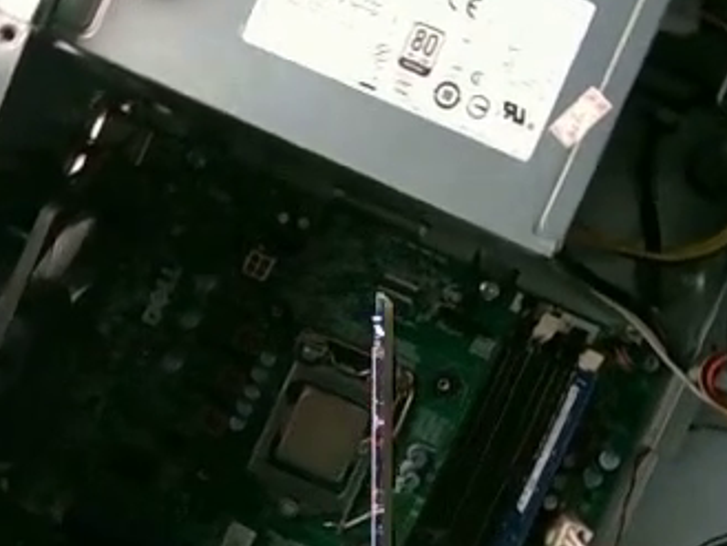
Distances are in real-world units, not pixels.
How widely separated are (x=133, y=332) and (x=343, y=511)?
0.374 ft

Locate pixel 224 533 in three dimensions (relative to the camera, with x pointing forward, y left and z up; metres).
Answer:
(0.366, 0.058, -0.109)

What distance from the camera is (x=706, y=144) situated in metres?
0.37

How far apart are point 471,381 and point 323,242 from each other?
84 millimetres

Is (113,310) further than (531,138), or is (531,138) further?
(113,310)

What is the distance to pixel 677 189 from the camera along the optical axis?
14.64 inches

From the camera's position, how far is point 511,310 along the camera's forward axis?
1.192 ft

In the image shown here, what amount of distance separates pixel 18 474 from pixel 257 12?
0.24 metres

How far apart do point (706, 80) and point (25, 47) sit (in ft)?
0.90

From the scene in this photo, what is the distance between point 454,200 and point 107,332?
194 mm

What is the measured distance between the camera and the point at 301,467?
361mm

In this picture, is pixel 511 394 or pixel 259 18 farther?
pixel 511 394

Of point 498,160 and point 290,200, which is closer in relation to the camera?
point 498,160

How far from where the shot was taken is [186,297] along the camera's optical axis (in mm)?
361

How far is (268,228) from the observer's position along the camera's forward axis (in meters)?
0.36

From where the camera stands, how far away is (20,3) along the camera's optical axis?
201 millimetres

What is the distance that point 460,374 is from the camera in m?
0.36

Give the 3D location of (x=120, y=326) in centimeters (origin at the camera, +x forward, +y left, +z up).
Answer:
(36.1, 10.1, -2.2)

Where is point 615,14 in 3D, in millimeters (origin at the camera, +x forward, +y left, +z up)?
(217, -62, 64)

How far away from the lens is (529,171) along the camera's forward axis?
21.9cm

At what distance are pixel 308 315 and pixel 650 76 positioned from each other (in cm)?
17.5
